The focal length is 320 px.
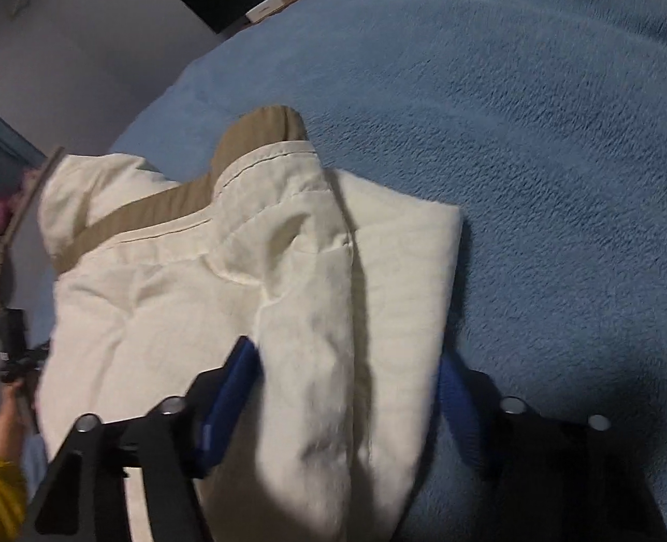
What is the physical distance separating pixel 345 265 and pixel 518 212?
0.061 meters

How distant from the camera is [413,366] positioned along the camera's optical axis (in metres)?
0.094

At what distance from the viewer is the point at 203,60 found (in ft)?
1.959

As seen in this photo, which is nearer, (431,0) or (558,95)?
(558,95)

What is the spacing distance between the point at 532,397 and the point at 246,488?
89 millimetres

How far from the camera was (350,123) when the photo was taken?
150mm

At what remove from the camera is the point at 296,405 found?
91 mm

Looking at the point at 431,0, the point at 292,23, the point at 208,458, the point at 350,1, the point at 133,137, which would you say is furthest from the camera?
the point at 133,137

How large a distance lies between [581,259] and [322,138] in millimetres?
135

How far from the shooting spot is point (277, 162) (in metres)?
0.116

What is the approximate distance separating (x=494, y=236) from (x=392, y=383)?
0.056 m

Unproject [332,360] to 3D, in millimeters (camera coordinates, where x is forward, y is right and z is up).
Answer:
(98, 0, -28)

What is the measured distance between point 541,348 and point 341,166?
0.373 ft

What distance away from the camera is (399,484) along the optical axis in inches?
3.24

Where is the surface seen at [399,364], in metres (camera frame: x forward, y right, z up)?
(0.097, 0.021, -0.029)

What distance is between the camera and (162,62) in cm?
146.3

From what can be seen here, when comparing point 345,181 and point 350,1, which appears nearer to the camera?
point 345,181

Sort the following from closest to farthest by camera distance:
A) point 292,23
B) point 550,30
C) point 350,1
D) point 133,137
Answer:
point 550,30 < point 350,1 < point 292,23 < point 133,137

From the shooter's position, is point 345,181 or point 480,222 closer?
point 480,222

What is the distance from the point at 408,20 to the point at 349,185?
13.9cm

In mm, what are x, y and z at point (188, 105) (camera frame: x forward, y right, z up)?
(416, -231, 257)

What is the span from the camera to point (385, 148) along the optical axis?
13.0cm

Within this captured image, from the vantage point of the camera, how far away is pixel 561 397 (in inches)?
2.50
